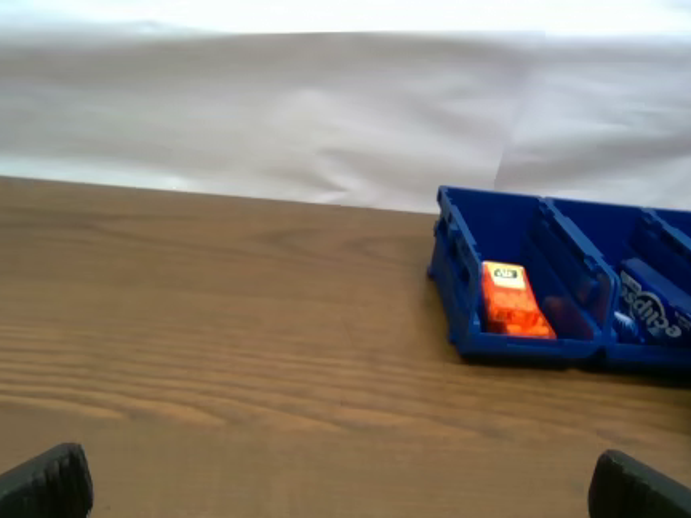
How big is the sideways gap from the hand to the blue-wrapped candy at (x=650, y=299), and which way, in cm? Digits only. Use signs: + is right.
23.7
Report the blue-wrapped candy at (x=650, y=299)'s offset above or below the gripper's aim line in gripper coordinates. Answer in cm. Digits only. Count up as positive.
-11.8
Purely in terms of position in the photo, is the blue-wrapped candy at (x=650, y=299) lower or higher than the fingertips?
higher
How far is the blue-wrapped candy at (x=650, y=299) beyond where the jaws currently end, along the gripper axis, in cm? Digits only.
31.0
